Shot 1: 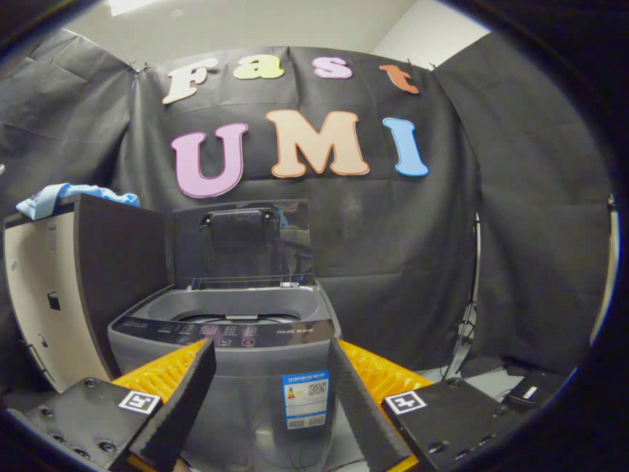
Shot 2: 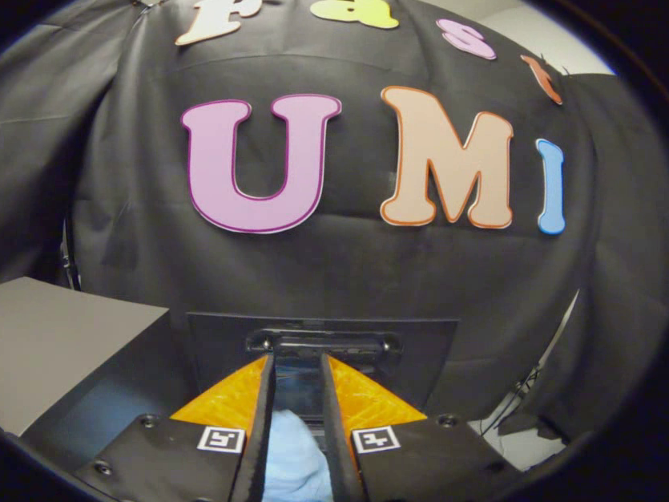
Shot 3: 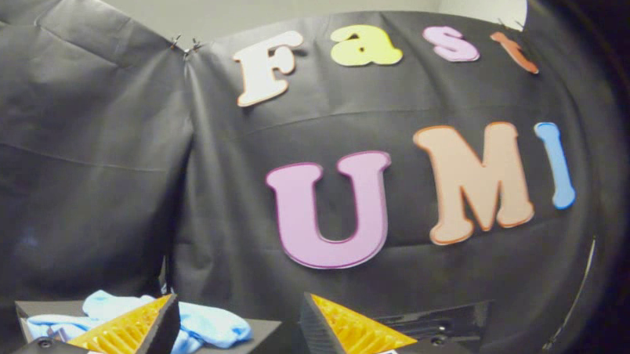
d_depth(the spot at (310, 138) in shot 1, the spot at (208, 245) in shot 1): 20.3 cm
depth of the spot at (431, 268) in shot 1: 80.5 cm
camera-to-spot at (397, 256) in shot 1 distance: 78.3 cm
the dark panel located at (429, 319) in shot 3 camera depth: 46.7 cm
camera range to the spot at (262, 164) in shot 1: 72.8 cm
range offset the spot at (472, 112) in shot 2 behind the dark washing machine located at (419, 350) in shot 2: 11.1 cm
